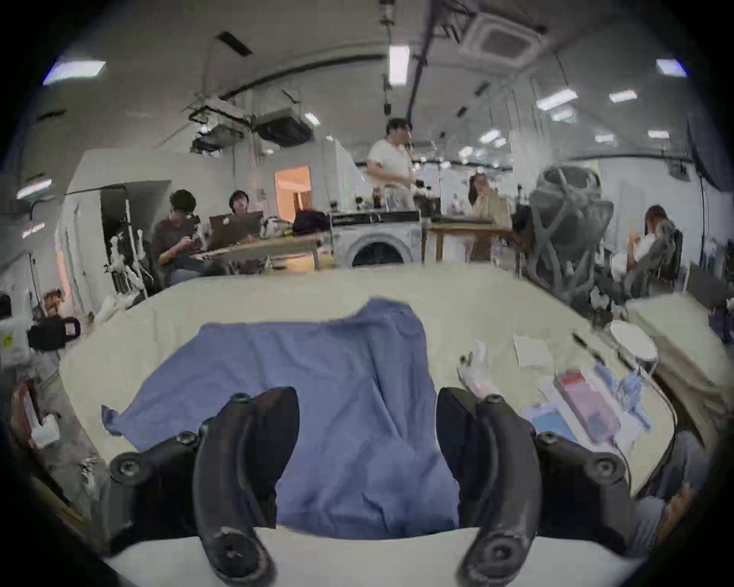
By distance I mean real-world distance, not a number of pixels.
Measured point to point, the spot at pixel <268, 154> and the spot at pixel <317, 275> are 643 cm apart.
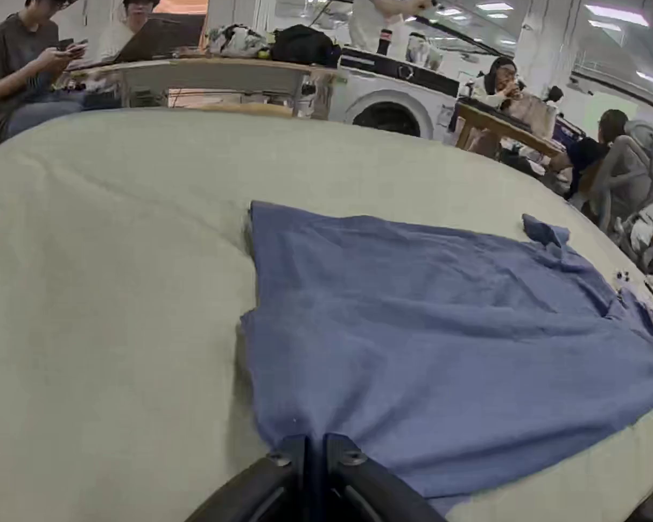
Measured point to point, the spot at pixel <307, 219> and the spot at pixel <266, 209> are 5 cm apart.
